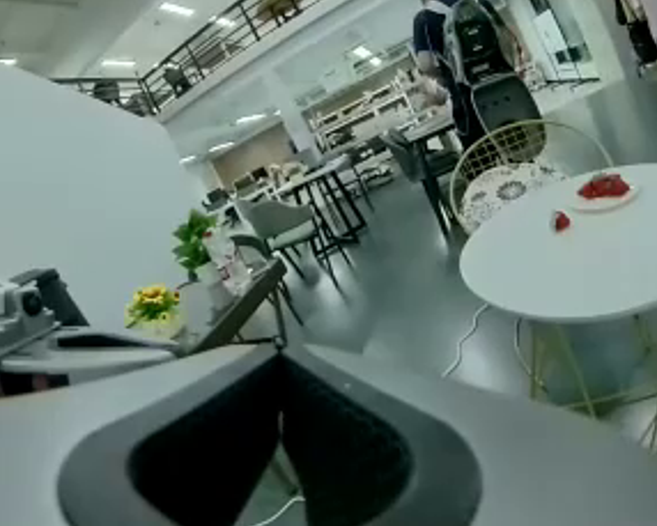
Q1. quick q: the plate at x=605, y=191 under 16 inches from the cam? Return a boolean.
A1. false

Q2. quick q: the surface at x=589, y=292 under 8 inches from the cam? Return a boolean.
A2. false

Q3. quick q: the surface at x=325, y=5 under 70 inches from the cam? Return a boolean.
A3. false

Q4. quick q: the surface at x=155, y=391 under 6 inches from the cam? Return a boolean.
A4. true

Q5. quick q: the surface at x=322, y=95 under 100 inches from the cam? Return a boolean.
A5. false

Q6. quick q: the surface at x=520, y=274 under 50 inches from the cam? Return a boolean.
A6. true

